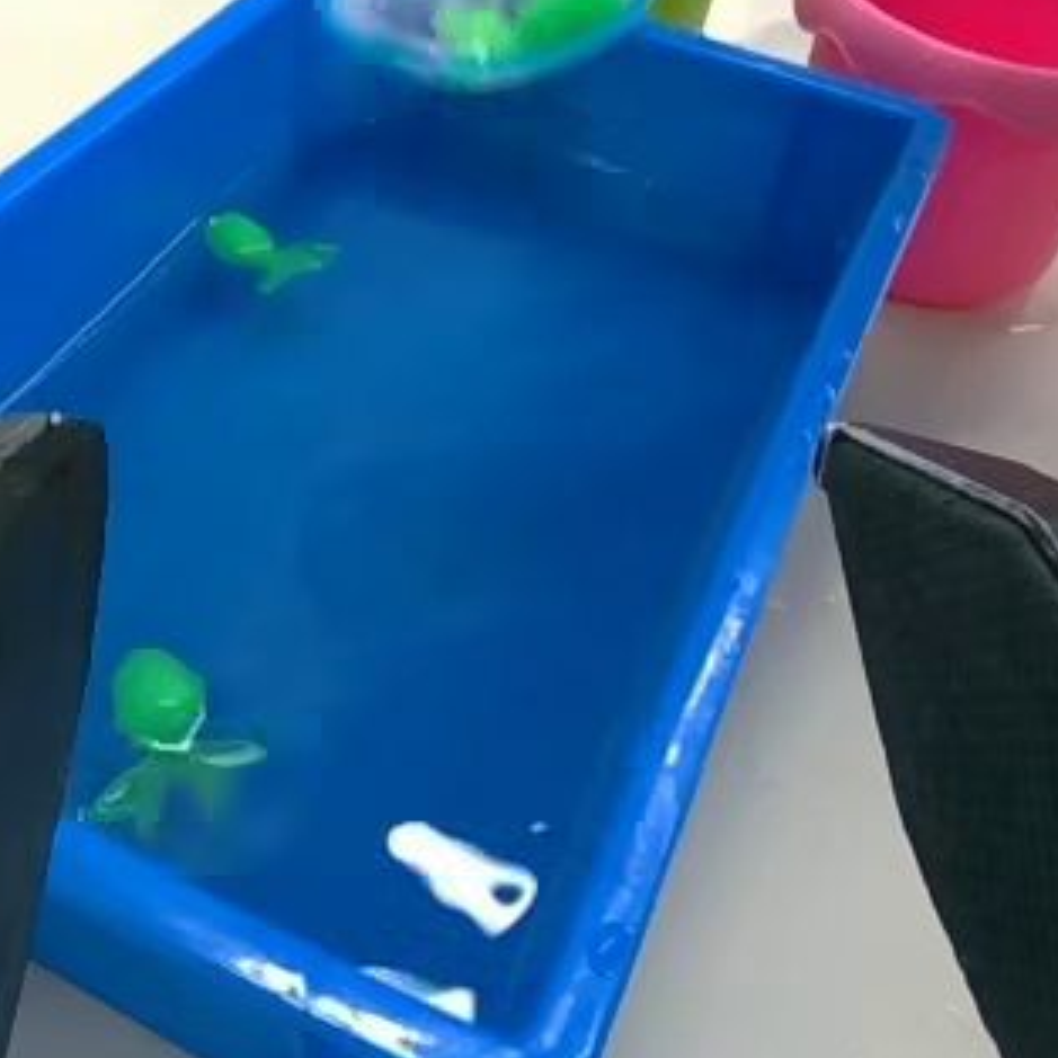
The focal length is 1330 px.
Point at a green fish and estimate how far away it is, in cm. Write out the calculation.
Position in the image: (238, 238)
Edge pixels: (204, 237), (310, 273)
Size in pixels = √((310 - 204)² + (273 - 237)²) = 112 px
True size ≈ 3.0 cm
Depth = focal length × true size / size in pixels = 1330 × 3.0 / 112 = 35.6 cm
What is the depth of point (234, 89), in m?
0.343
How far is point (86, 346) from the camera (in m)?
0.322
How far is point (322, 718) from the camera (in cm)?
24.9
